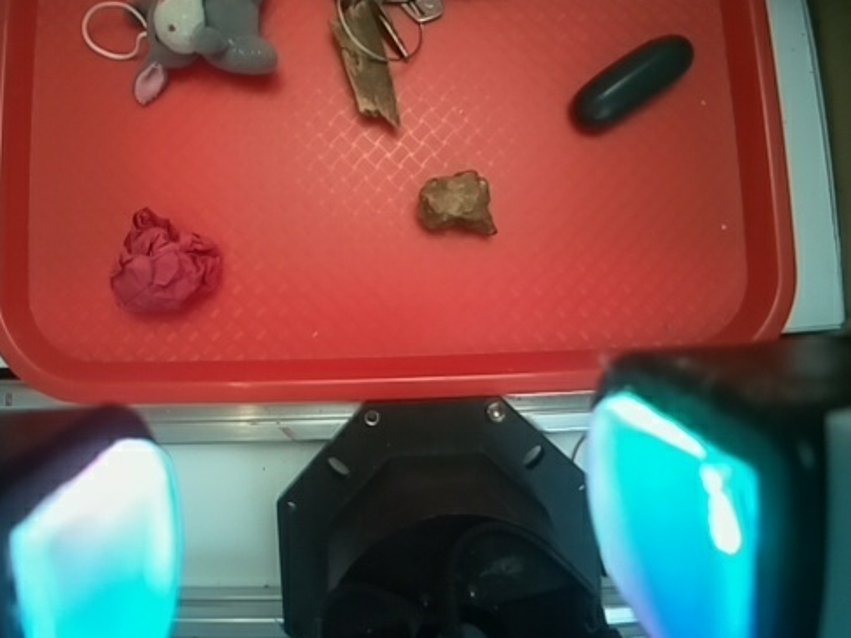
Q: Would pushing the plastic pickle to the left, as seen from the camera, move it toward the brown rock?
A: yes
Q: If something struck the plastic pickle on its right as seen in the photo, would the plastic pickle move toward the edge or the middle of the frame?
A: the middle
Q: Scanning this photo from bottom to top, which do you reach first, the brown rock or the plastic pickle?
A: the brown rock
